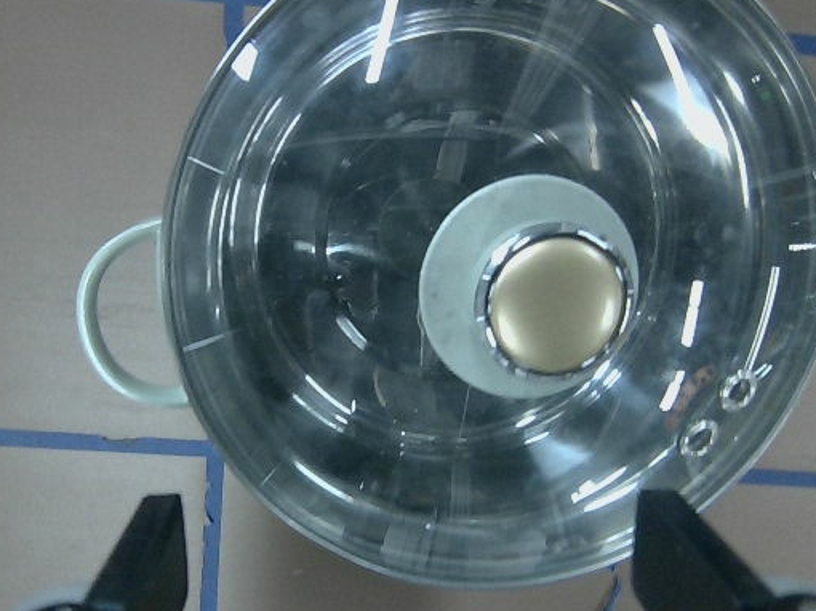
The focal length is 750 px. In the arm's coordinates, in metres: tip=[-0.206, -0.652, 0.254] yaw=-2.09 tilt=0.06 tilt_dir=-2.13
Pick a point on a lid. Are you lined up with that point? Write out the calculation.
Lid: at (503, 247)
Going straight down, the gripper lands at: (362, 327)
Error right in the image ≈ 0.032 m
Error up in the image ≈ 0.051 m
Image right, in the arm's axes = (cos(yaw), sin(yaw)) = (cos(-2.09), sin(-2.09)) = (-0.496, -0.868)
Image up, in the arm's axes = (-sin(yaw), cos(yaw)) = (0.868, -0.496)
Move = error right * image right + error up * image up = 0.032 * (-0.496, -0.868) + 0.051 * (0.868, -0.496) = (0.028, -0.053) m
Goal = tip + move = (-0.206, -0.652) + (0.028, -0.053) = (-0.178, -0.705) m
Length of the move = sqrt(0.028^2 + (-0.053)^2) = 0.060 m
Lined up (within 0.02 m)? 0.060 >= 0.02, so no
